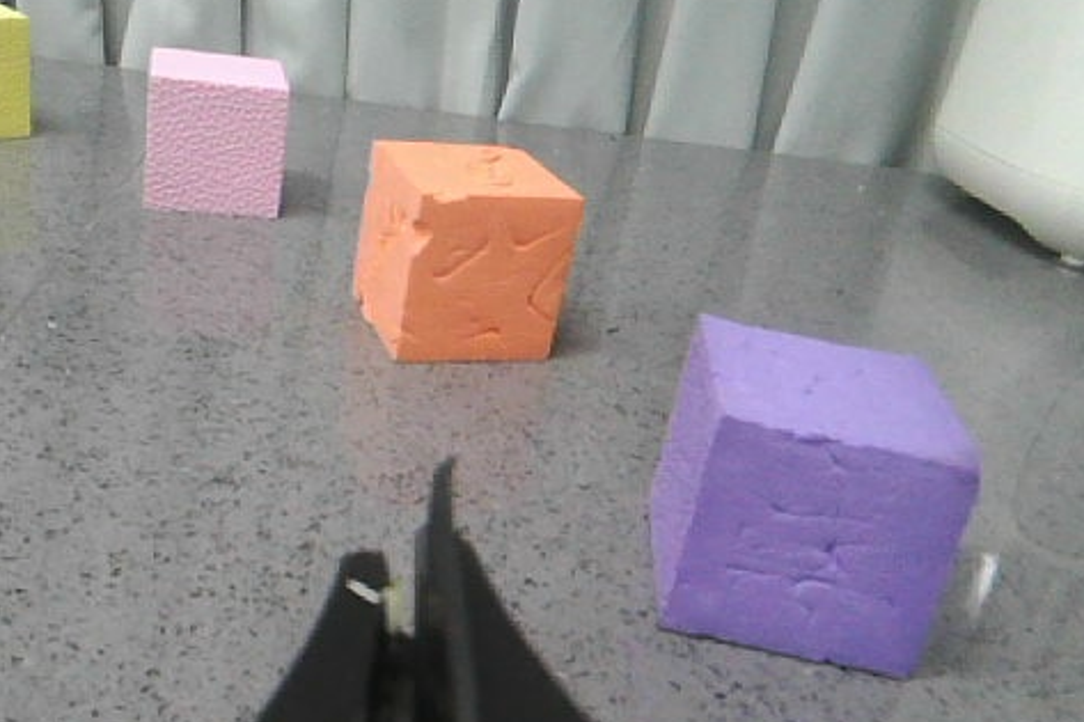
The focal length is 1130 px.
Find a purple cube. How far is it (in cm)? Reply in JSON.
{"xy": [821, 471], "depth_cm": 25.1}
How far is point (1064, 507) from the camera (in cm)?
35.6
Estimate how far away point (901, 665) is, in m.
0.27
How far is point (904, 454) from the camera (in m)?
0.25
